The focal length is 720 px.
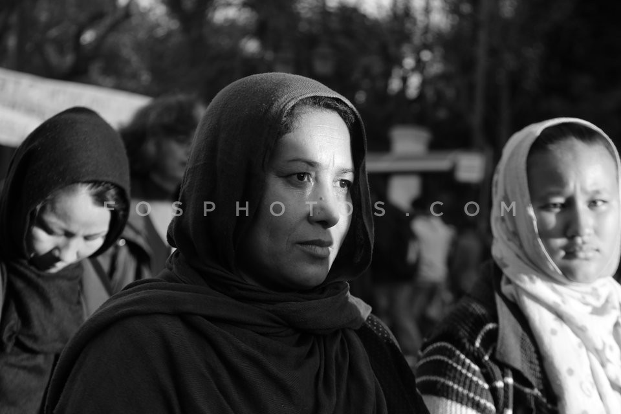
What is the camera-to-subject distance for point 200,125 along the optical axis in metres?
1.85

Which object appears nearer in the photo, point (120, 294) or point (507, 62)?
point (120, 294)

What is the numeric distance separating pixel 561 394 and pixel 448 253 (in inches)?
277

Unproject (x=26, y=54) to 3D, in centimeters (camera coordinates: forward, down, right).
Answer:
(948, -199, -372)

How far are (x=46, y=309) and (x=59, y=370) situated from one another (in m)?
0.93

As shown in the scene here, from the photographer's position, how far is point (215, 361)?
1.58 metres

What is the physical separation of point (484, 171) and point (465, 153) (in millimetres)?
1333

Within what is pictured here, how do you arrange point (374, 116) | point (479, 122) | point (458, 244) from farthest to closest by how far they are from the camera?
point (374, 116) > point (479, 122) > point (458, 244)

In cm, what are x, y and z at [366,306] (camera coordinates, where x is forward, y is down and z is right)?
(205, 28, 16)

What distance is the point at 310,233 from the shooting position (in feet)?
5.60

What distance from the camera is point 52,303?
251cm

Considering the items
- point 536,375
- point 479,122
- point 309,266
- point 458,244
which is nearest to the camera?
point 309,266

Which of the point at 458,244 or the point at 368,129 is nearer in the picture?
the point at 458,244

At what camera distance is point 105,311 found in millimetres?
1612

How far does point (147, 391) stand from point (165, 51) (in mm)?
14372

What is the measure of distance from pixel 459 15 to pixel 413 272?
8374 millimetres

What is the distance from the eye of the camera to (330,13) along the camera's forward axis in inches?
545

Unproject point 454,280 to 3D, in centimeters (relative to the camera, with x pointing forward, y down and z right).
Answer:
(869, 88, 173)

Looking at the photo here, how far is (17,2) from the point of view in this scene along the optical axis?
974 centimetres

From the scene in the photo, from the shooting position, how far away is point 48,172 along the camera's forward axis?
2492mm

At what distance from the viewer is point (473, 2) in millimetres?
14523

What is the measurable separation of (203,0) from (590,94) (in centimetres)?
863

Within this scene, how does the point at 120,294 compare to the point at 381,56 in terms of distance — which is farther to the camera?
the point at 381,56
